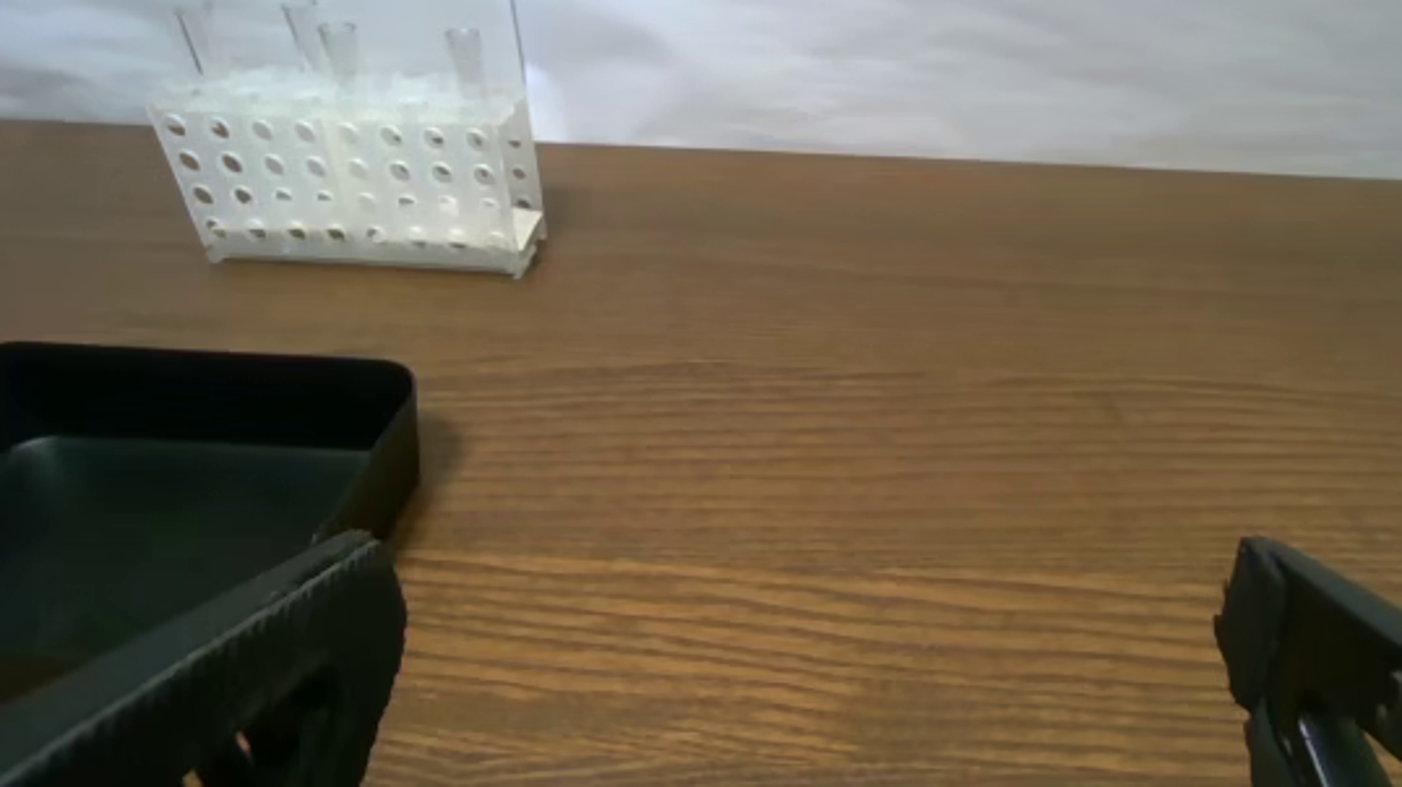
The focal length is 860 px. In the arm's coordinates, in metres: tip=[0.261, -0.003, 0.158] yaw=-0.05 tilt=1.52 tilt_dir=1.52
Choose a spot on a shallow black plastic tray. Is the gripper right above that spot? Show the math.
Shallow black plastic tray: pixel (178, 462)
Spot straight below the gripper: below the picture
Error right in the picture ≈ -0.253 m
Error up in the picture ≈ 0.188 m
Picture right, in the arm's axes = (cos(yaw), sin(yaw)) = (cos(-0.05), sin(-0.05)) = (0.999, -0.050)
Picture up, in the arm's axes = (-sin(yaw), cos(yaw)) = (0.050, 0.999)
Move = error right * picture right + error up * picture up = -0.253 * (0.999, -0.050) + 0.188 * (0.050, 0.999) = (-0.243, 0.200) m
Target = tip + move = (0.261, -0.003) + (-0.243, 0.200) = (0.018, 0.197) m
Distance to move = sqrt((-0.243)^2 + 0.200^2) = 0.315 m
Lined up (within 0.02 m)? 0.315 >= 0.02, so no
